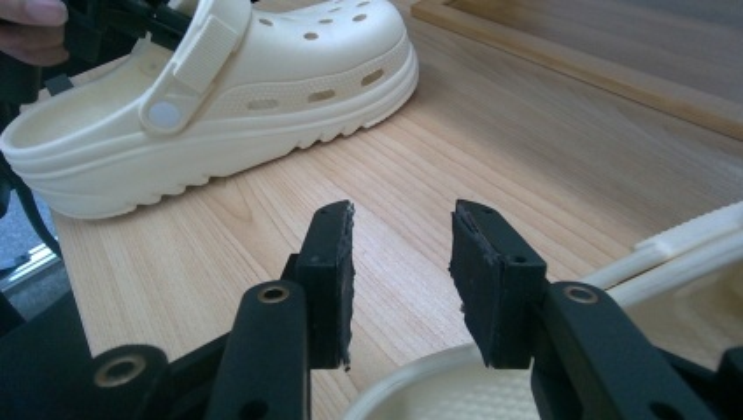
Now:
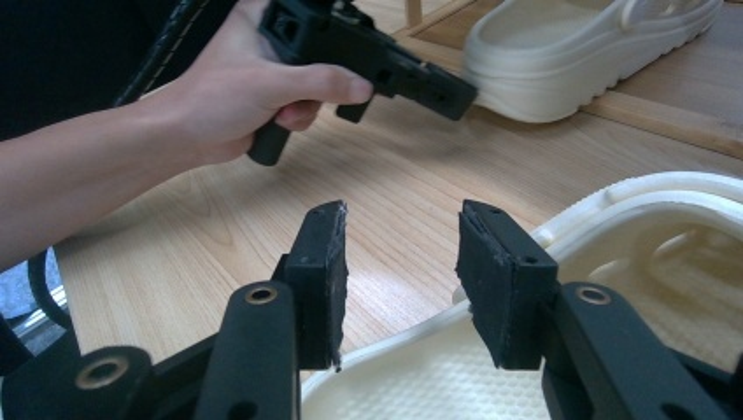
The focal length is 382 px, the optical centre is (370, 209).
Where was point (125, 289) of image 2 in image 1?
[132, 262]
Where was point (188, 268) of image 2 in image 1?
[202, 243]
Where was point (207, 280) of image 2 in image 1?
[224, 259]
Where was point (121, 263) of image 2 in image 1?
[127, 232]
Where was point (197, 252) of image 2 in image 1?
[212, 227]
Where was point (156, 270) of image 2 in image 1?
[167, 243]
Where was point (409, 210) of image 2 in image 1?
[447, 197]
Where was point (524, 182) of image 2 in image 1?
[574, 175]
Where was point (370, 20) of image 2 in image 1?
out of view
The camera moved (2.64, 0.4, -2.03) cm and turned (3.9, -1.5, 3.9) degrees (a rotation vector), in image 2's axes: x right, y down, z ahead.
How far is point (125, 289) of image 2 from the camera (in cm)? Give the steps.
Same point in image 1: (132, 262)
Lens distortion: small
Corrected for the turn = (132, 262) rotated by (-3.9, 1.5, -3.9) degrees = (148, 304)
Shift in x = 148 − 125 = 23 px
Pixels from centre = 148 − 370 = -222 px
Depth = (focal length × move right − pixels from centre × move ahead) ÷ shift = (382 × 2.64 − (-222) × (-2.03)) ÷ 23 = (1008.48 − 450.66) ÷ 23 = 557.82 ÷ 23 = 24.3 cm
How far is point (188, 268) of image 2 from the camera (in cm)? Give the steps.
Same point in image 1: (202, 243)
Lens distortion: small
Corrected for the turn = (202, 243) rotated by (-3.9, 1.5, -3.9) degrees = (216, 280)
Shift in x = 216 − 188 = 28 px
Pixels from centre = 216 − 370 = -154 px
Depth = (focal length × move right − pixels from centre × move ahead) ÷ shift = (382 × 2.64 − (-154) × (-2.03)) ÷ 28 = (1008.48 − 312.62) ÷ 28 = 695.86 ÷ 28 = 24.9 cm
